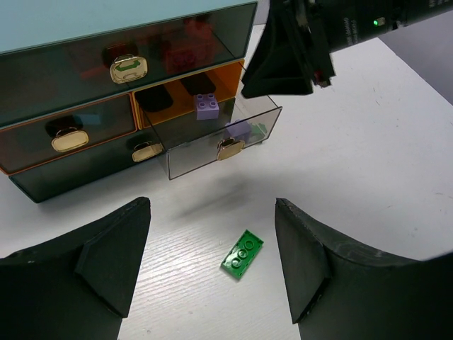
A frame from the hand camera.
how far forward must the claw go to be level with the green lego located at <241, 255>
77 mm
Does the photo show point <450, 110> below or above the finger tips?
Above
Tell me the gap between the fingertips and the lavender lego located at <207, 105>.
271 mm
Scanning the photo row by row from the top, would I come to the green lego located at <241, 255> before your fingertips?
No
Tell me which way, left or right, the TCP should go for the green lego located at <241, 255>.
Right
